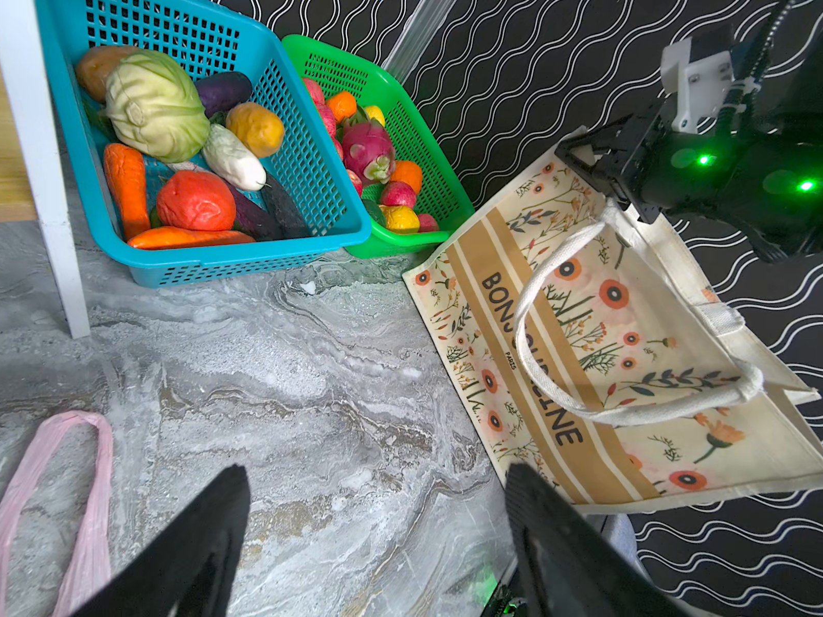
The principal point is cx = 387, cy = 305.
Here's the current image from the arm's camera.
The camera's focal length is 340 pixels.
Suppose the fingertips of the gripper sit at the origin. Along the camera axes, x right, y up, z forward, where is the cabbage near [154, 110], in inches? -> [-8.5, 8.2, 9.2]
